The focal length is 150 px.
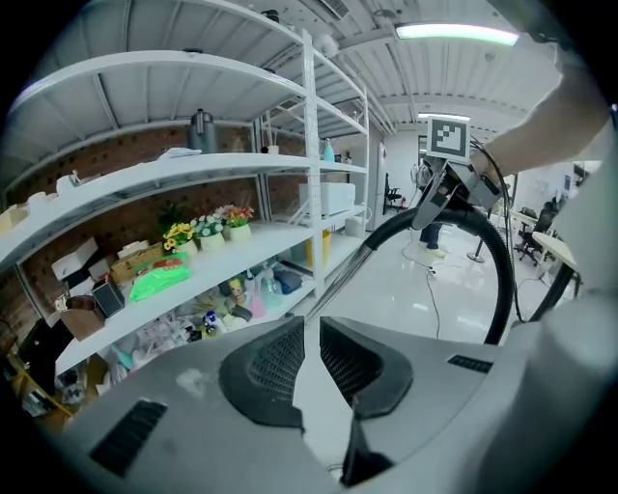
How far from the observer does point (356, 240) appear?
1.805 meters

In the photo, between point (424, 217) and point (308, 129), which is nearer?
point (424, 217)

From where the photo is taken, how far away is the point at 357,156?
2.207m

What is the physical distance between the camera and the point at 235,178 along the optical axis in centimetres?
102.0

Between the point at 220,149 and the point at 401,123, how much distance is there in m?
5.607

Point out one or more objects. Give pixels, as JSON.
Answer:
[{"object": "hose", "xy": [494, 254]}]

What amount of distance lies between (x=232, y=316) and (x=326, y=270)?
2.651ft

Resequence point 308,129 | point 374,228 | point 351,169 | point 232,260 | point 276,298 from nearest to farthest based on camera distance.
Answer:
point 232,260, point 308,129, point 276,298, point 351,169, point 374,228

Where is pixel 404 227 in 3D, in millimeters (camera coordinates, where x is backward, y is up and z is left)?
(-254, 37, -176)

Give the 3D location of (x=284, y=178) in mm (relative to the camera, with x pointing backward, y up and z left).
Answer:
(-1450, 715, 300)

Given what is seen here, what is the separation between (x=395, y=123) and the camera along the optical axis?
346.6 centimetres

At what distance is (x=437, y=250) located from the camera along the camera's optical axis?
5.620ft

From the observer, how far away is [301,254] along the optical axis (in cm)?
133.4

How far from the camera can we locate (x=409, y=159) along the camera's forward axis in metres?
3.957

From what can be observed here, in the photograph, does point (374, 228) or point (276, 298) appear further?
point (374, 228)

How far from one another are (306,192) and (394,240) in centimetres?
177.1

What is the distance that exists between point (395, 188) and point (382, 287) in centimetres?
428.5

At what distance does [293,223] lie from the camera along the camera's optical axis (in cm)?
108.0
